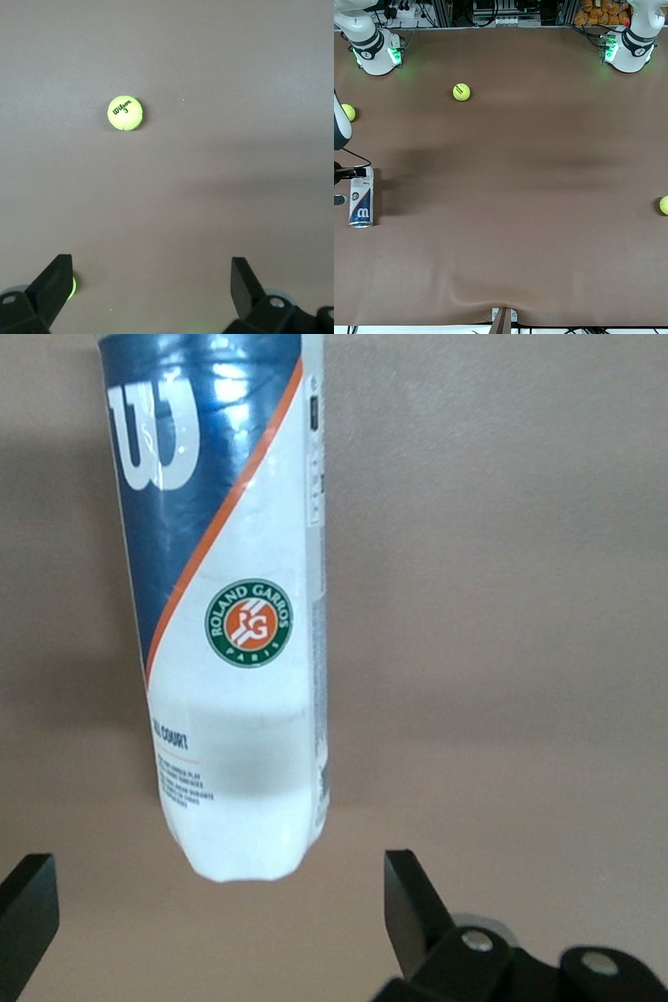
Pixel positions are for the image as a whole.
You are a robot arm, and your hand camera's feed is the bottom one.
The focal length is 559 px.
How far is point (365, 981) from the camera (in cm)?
35.1
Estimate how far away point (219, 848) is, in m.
0.223
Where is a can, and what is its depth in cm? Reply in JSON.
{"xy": [226, 643], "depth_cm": 18.7}
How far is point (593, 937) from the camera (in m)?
0.345
